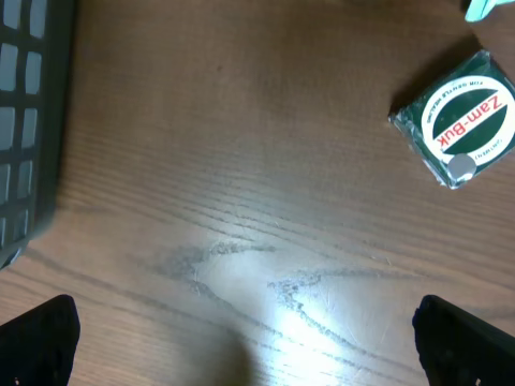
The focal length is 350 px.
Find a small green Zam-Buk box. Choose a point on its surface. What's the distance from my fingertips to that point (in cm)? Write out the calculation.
Where the fingertips would meet: pixel (239, 317), depth ≈ 9.5 cm
Small green Zam-Buk box: pixel (470, 119), depth ≈ 21.5 cm
Ahead = object depth − fingertip depth = 21.5 − 9.5 = 12.0 cm
Right of the fingertips ≈ 14.2 cm
Down from the fingertips ≈ -8.0 cm
Distance = √(ahead² + right² + down²) = √(12.0² + 14.2² + (-8.0)²) = 20.2 cm
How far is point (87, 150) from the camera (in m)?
0.289
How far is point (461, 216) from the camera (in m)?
0.248
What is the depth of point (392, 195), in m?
0.254
